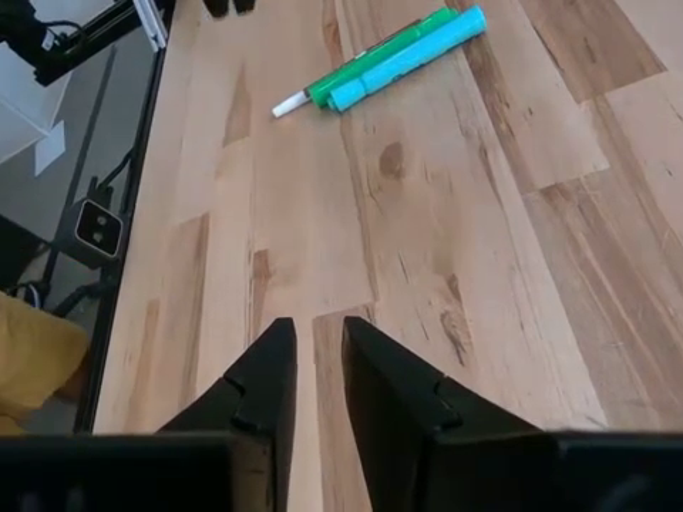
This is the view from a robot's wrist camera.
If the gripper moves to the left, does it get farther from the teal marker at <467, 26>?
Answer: yes
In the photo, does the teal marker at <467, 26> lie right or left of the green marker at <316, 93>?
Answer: right
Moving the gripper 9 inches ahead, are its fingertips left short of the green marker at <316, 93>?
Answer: yes
